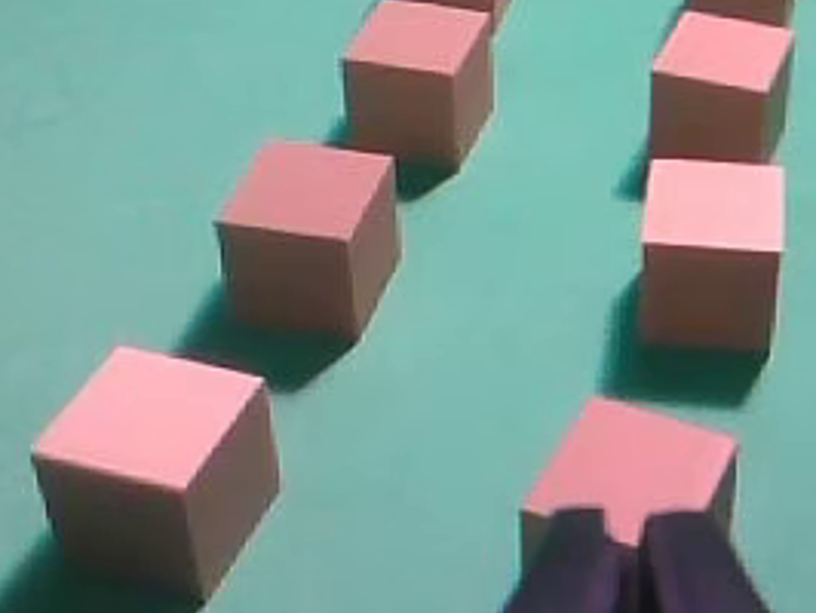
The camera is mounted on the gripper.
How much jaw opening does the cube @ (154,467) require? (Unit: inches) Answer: 1.7 inches
